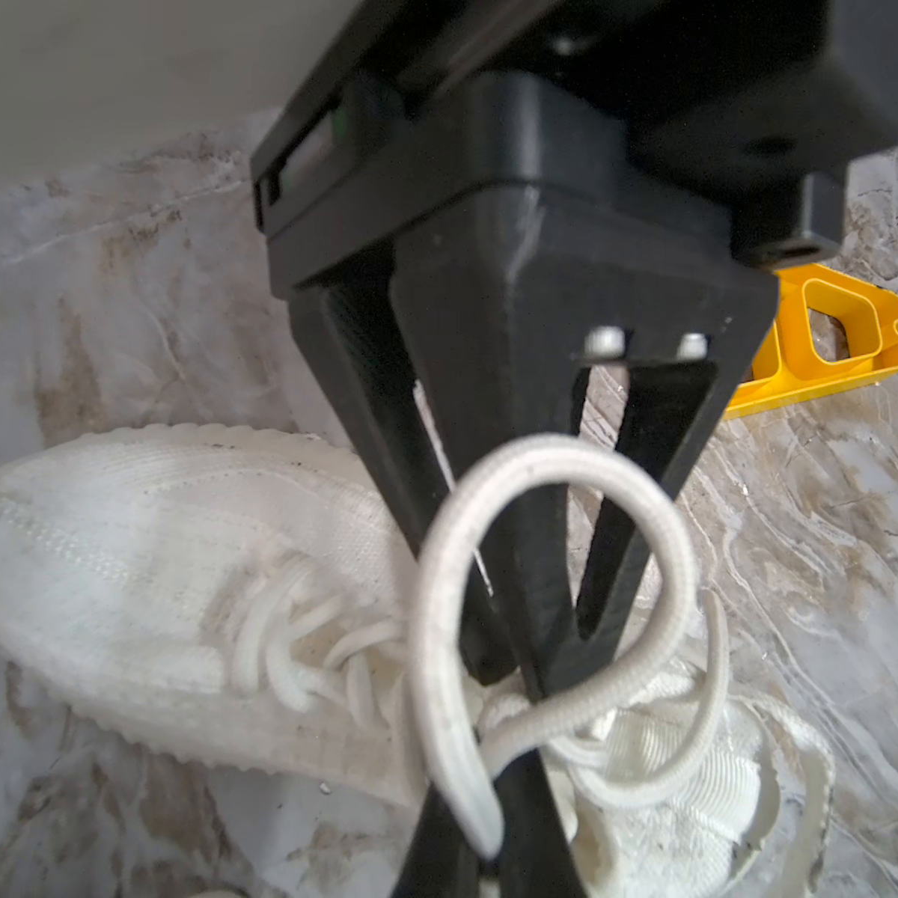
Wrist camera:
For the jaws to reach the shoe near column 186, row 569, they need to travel eight centimetres to the left, zero centimetres up and five centimetres forward.
